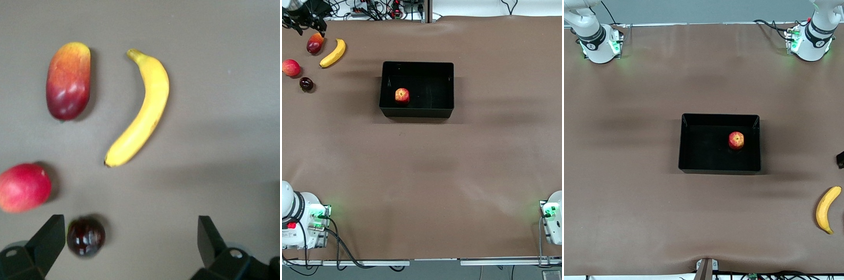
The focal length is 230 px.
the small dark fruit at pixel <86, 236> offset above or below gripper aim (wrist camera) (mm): down: 96
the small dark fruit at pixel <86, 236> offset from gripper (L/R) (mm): left: 80
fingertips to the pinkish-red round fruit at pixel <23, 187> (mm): 239
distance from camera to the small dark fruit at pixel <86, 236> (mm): 341
